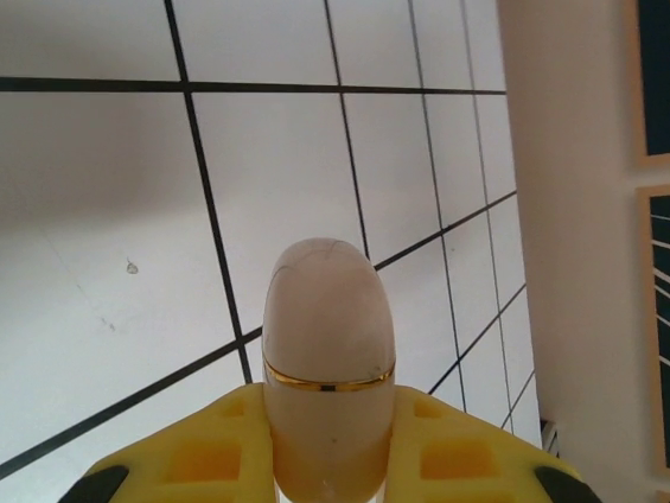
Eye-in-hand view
**Question:** The charging case at pixel column 327, row 365 — depth? [mm]
**Answer:** 68 mm

**Question:** Estimate the camera's range to point column 613, row 406. [mm]
**Answer:** 558 mm

**Question:** At what distance from the camera does point column 299, row 33 appear? [mm]
**Answer:** 221 mm

